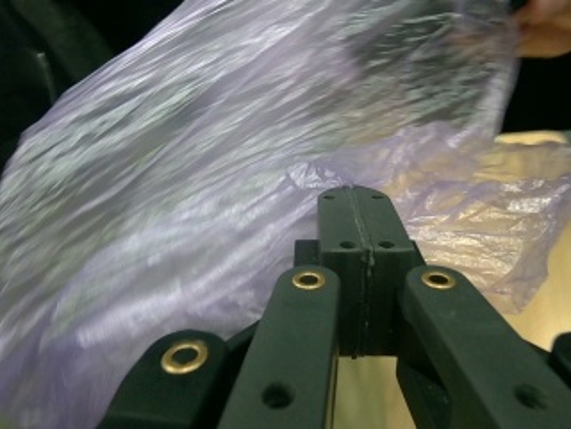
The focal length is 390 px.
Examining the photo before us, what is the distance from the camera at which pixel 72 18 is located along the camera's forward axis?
4.113 ft

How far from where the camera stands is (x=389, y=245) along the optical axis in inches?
3.28

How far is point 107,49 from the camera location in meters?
1.36

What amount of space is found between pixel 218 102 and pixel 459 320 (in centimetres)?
9.6

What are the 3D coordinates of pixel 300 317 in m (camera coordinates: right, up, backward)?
(0.003, -0.017, -0.064)

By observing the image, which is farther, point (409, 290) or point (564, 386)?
point (409, 290)

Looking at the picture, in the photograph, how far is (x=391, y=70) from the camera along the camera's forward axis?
0.12 metres

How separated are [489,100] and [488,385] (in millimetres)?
97

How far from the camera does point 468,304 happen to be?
0.07 m

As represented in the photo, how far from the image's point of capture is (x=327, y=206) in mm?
97

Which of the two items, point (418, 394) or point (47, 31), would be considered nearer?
point (418, 394)

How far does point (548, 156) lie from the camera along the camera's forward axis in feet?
0.35

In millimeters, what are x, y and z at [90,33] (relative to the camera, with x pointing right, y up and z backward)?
(-630, 589, -1302)

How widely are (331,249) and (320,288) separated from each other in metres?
0.01

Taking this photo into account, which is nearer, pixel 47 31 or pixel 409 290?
pixel 409 290

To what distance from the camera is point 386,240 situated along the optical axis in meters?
0.08

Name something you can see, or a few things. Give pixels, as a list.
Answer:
- bag (209,179)

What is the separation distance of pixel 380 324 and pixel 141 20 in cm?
141.4
